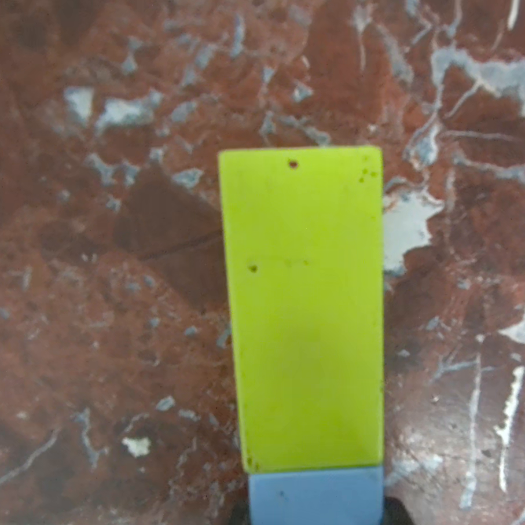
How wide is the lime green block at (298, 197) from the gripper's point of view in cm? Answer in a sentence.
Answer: My estimate is 2.9 cm.
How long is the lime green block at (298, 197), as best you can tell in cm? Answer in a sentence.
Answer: It comes to about 5.9 cm.
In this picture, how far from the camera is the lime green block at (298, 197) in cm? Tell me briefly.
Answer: Maybe 7.1 cm.
